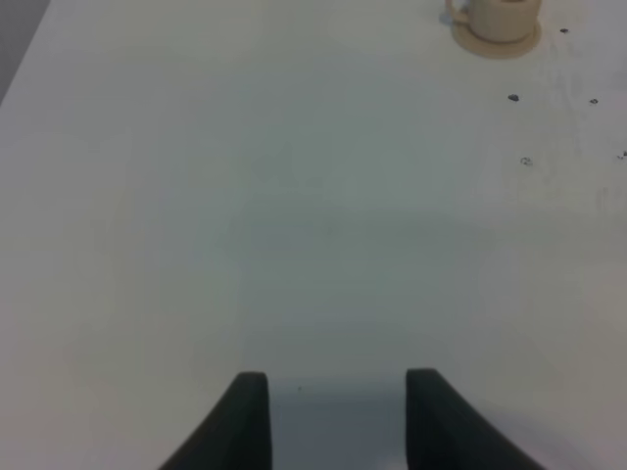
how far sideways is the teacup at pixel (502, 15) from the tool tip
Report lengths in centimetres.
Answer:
Right 14.2cm
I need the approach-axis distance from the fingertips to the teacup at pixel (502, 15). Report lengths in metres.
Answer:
Around 0.398m
